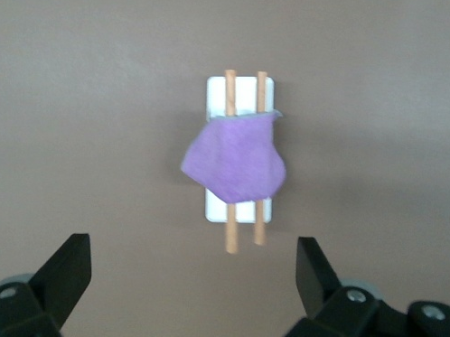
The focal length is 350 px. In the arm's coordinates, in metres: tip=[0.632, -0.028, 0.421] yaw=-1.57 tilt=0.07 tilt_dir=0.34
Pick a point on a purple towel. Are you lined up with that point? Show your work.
Purple towel: pixel (233, 158)
Where the gripper would land: (215, 168)
Gap right in the image ≈ 0.024 m
Gap up in the image ≈ 0.012 m
Image right, in the arm's axes = (cos(yaw), sin(yaw)) = (cos(-1.57), sin(-1.57)) = (0.001, -1.000)
Image up, in the arm's axes = (-sin(yaw), cos(yaw)) = (1.000, 0.001)
Move = gap right · image right + gap up · image up = 0.024 · (0.001, -1.000) + 0.012 · (1.000, 0.001) = (0.012, -0.024) m
Target = tip + move = (0.632, -0.028) + (0.012, -0.024) = (0.644, -0.052) m
Length of the move = √(0.012² + (-0.024)²) = 0.027 m
Lined up (within 0.02 m)? 0.027 ≥ 0.02, so no
